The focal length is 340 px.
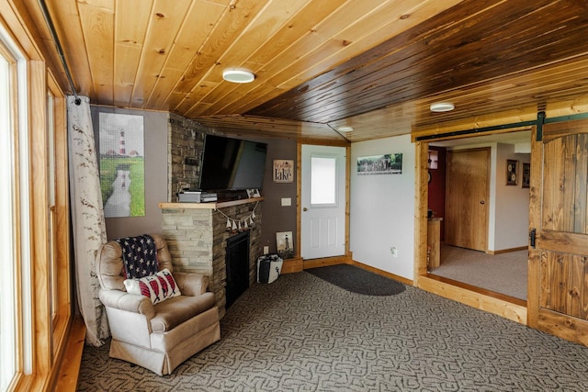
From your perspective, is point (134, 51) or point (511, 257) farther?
point (511, 257)

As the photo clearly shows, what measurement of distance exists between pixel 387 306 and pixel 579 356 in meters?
1.70

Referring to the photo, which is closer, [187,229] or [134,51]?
[134,51]

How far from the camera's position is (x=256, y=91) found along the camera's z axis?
8.79ft

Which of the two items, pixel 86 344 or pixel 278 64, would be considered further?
pixel 86 344

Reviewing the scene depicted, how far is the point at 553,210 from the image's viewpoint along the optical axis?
3230 mm

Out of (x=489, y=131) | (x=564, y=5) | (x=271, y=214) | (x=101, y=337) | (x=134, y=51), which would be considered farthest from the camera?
(x=271, y=214)

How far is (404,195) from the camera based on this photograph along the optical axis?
193 inches

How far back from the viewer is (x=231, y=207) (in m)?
3.97

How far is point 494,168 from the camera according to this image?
6.31 metres

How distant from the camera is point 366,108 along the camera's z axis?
3.29 meters

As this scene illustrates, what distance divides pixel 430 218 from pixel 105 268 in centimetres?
456

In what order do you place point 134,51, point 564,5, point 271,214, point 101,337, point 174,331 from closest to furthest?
1. point 564,5
2. point 134,51
3. point 174,331
4. point 101,337
5. point 271,214

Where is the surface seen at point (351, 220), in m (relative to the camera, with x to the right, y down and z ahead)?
(0.99, 0.43, 5.89)

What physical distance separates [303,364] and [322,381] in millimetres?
256

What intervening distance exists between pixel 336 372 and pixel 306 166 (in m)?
3.47

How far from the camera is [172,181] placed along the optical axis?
11.4ft

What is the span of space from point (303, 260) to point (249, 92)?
342 centimetres

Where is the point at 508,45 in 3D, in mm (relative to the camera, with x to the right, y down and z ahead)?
(1099, -772, 1745)

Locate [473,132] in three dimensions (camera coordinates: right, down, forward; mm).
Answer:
(2025, -715, 3842)

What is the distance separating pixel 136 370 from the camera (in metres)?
2.59

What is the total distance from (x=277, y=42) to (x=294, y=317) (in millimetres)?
2802

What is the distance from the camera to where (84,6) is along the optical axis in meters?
1.42
